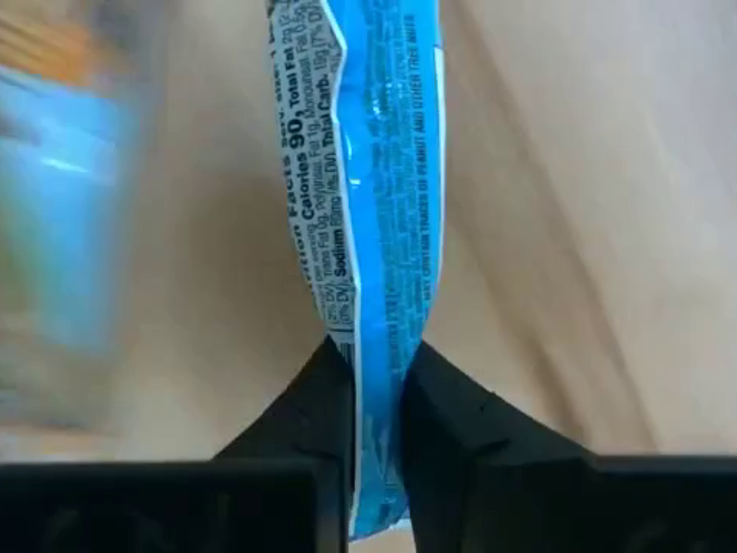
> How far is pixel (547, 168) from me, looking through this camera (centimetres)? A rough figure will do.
about 13 cm
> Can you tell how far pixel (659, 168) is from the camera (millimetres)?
about 129 mm
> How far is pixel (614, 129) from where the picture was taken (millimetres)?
about 127 mm
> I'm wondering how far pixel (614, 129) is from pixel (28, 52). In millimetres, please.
about 147 mm
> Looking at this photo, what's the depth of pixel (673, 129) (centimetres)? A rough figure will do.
about 13 cm
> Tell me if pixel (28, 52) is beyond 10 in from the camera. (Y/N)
N
